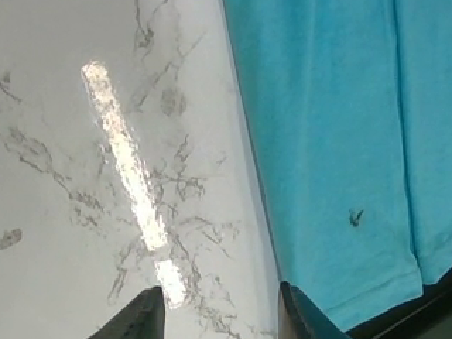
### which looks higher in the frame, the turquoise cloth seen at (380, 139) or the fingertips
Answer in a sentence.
The turquoise cloth seen at (380, 139) is higher in the frame.

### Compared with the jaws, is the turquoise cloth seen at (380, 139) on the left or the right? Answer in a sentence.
The turquoise cloth seen at (380, 139) lies to the gripper's right.

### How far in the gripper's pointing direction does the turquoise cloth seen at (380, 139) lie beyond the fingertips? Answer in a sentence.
For the fingertips to be even with the turquoise cloth seen at (380, 139), the arm must advance 6.2 inches.

